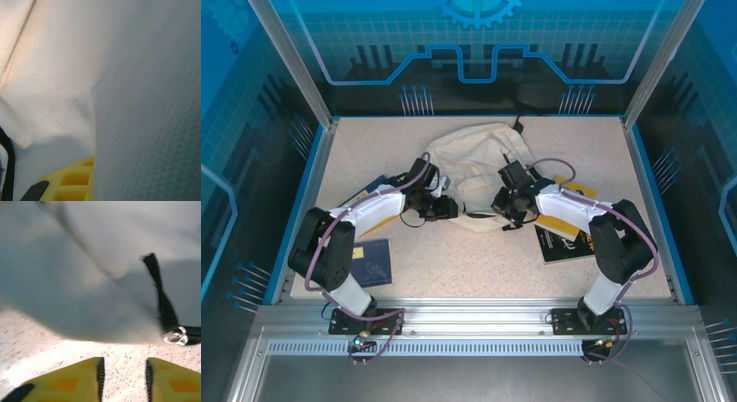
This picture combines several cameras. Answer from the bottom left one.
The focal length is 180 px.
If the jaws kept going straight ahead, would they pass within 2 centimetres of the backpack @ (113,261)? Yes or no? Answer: No.
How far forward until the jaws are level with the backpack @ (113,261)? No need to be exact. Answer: Roughly 0.08 metres.
